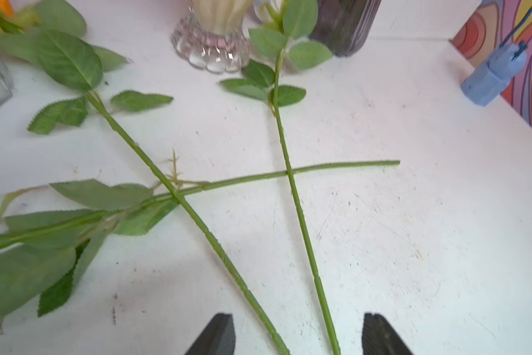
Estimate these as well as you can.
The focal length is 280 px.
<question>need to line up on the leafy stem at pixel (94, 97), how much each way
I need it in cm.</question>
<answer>17.6 centimetres left; 3.0 centimetres up</answer>
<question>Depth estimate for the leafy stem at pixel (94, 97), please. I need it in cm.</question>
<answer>24.6 centimetres</answer>
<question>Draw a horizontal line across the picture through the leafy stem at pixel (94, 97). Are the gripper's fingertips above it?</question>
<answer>no</answer>
